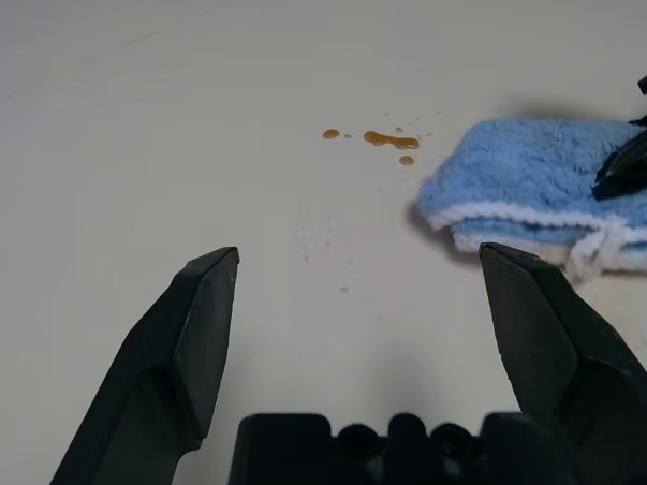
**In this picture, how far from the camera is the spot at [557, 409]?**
81 mm

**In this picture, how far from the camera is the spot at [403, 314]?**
206 mm

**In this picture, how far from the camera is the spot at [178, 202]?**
263 mm

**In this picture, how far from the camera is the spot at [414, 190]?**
275 mm

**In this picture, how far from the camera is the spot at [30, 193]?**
265 mm

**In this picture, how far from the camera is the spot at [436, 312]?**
207 mm

